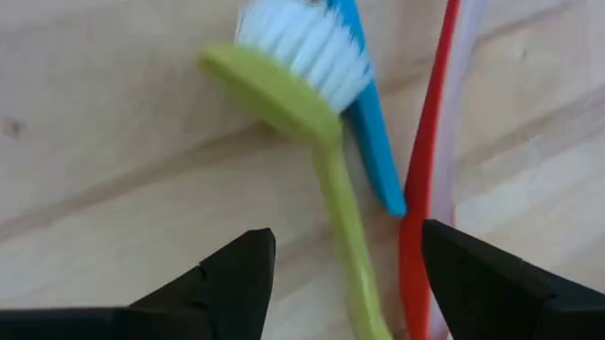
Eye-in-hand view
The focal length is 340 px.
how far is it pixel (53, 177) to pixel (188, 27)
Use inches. 2.5 inches
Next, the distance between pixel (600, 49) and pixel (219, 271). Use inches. 8.6 inches
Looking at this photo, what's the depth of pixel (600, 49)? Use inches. 6.7 inches
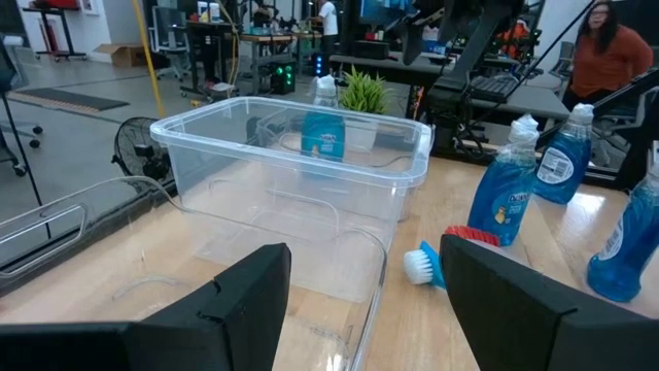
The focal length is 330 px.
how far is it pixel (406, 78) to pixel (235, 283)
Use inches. 47.8 inches
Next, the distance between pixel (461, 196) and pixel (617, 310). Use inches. 21.4 inches
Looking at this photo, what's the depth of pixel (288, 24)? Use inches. 159.5 inches
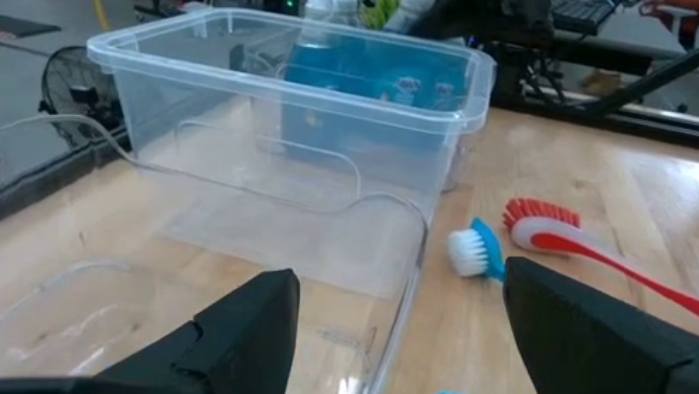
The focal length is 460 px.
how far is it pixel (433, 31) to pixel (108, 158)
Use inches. 13.5 inches
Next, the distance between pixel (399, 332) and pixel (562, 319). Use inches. 9.5 inches
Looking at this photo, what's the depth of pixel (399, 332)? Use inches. 12.2 inches
